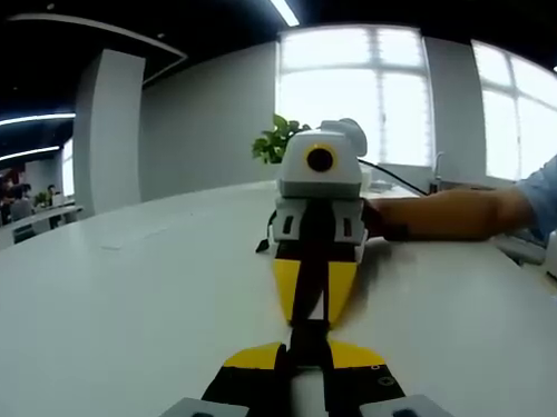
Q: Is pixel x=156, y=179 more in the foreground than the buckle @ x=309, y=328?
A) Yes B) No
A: B)
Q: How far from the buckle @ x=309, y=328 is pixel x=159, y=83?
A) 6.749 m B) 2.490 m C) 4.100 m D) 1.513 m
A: C)
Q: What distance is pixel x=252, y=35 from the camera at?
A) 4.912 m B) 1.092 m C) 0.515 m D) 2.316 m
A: D)
